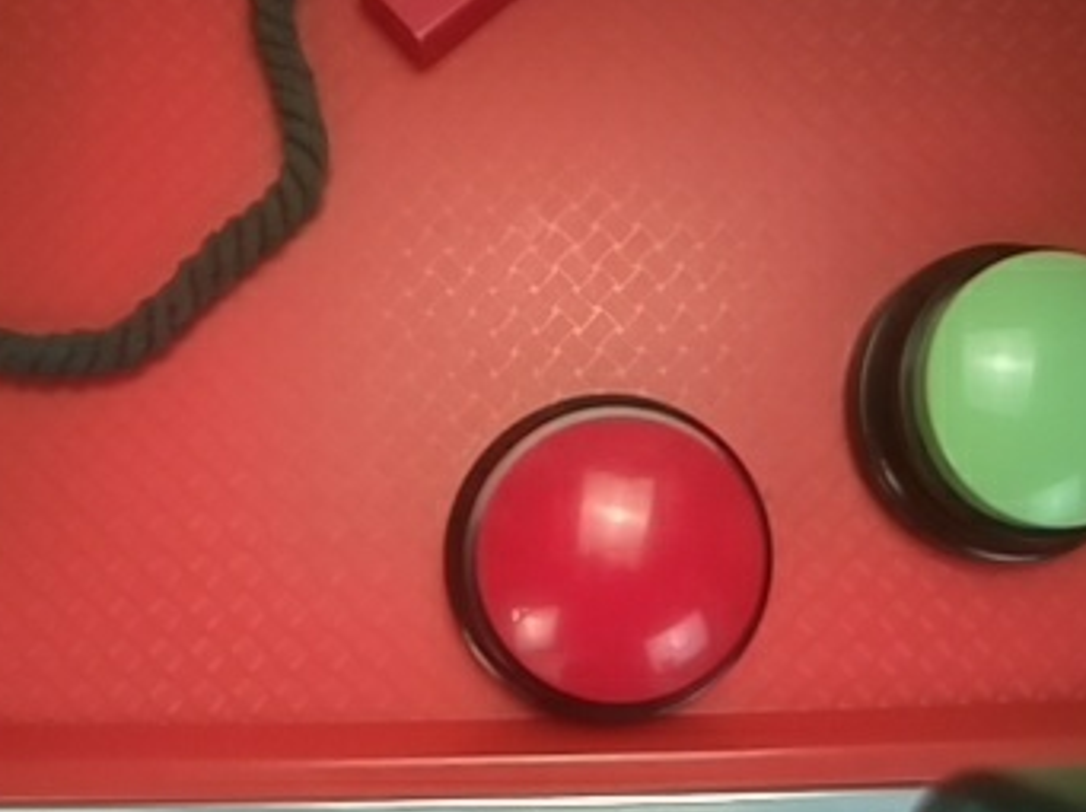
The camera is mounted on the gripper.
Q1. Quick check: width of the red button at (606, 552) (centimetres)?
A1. 8.3

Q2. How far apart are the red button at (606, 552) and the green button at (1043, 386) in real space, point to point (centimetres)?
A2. 11.9

